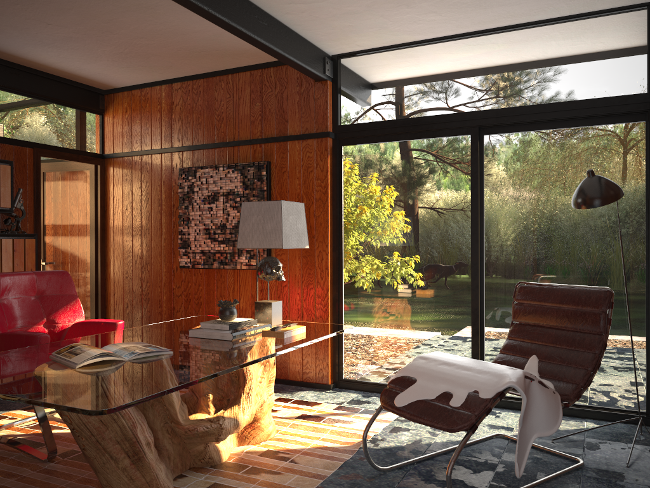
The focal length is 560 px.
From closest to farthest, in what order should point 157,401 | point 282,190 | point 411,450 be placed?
point 157,401, point 411,450, point 282,190

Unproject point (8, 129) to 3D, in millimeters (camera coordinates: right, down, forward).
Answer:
(-2539, -919, 4516)

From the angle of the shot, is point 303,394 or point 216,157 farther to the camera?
point 216,157

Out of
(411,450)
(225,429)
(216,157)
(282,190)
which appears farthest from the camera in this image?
(216,157)

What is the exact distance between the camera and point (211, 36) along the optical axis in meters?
3.96

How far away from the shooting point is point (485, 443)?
10.3 ft

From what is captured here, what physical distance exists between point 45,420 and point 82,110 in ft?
10.4

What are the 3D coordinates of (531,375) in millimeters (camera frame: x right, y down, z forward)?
(935, 593, 2549)

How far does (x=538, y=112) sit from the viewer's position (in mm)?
3693

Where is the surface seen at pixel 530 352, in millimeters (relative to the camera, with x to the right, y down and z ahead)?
(1149, 606, 3151)

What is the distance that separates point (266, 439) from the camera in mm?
3192

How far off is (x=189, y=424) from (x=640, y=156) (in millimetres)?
3064

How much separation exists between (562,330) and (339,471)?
144 cm

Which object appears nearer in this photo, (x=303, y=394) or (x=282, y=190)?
(x=303, y=394)

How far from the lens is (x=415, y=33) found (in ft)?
12.9

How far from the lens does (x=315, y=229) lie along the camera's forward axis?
4.36m

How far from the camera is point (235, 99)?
4687 millimetres

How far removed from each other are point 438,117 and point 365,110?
58 cm

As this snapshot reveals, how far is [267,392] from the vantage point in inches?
129

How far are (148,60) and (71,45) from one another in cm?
57

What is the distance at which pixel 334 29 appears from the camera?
12.6 ft

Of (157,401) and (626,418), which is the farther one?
(626,418)

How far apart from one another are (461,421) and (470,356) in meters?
1.66
